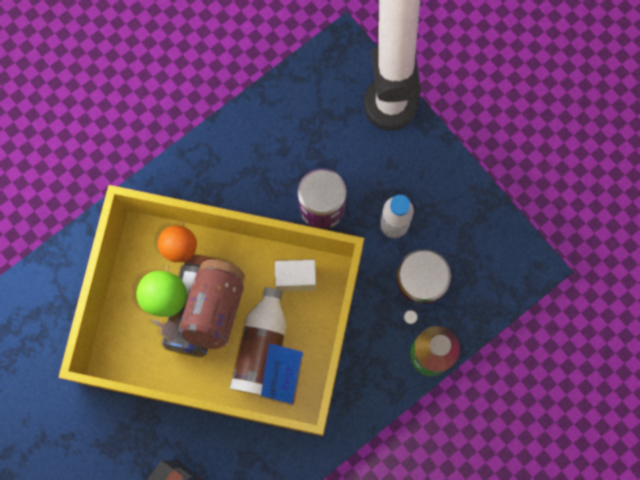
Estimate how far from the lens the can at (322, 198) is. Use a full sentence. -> The distance between the lens and the can at (322, 198) is 5.4 ft.
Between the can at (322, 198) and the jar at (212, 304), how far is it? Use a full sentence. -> A straight line from the jar at (212, 304) to the can at (322, 198) would be 0.8 ft long.
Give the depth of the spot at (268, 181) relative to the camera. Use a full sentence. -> The depth of the spot at (268, 181) is 5.8 ft.
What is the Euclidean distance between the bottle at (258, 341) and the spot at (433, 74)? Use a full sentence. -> The actual distance between the bottle at (258, 341) and the spot at (433, 74) is close to 3.6 ft.
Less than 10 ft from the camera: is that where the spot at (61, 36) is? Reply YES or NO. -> YES
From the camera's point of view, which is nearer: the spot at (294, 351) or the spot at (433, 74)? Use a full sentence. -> In the comparison between the spot at (294, 351) and the spot at (433, 74), the closer to the camera is the spot at (294, 351).
